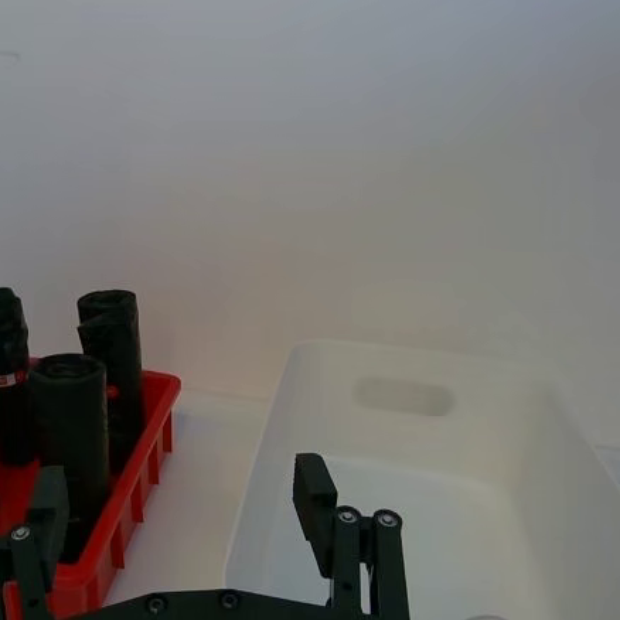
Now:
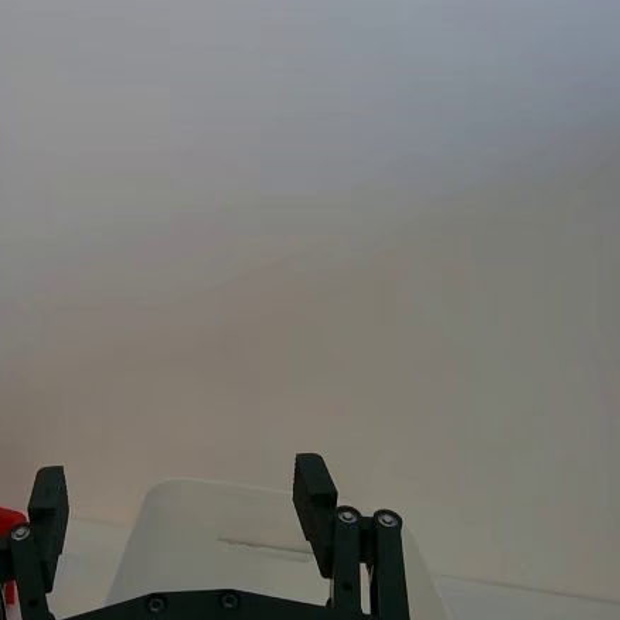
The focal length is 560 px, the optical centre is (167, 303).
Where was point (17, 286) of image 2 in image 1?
[161, 179]
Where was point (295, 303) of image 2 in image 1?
[430, 178]
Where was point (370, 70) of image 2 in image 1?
out of view
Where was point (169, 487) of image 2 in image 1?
[311, 349]
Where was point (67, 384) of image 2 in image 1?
[207, 269]
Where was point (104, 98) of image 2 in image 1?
out of view
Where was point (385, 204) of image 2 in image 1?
[531, 67]
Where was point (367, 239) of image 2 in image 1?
[509, 106]
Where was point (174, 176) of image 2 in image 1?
[310, 59]
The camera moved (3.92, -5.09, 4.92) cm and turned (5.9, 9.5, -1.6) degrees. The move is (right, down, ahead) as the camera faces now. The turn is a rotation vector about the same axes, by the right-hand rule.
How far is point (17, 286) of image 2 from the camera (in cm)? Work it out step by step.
Same point in image 1: (161, 179)
Lens distortion: small
Without the rotation = (161, 179) rotated by (-5.9, -9.5, 1.6) degrees = (71, 236)
Shift in x = 71 - 17 = 54 px
Pixels from centre = 71 - 167 = -96 px
Depth = (focal length × move right - pixels from centre × move ahead) / shift = (560 × 3.92 - (-96) × 4.92) / 54 = (2195.2 - (-472.32)) / 54 = 2667.52 / 54 = 49.4 cm
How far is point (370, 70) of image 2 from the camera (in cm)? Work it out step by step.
Same point in image 1: out of view, so can't triangulate
Depth ≈ 40.6 cm
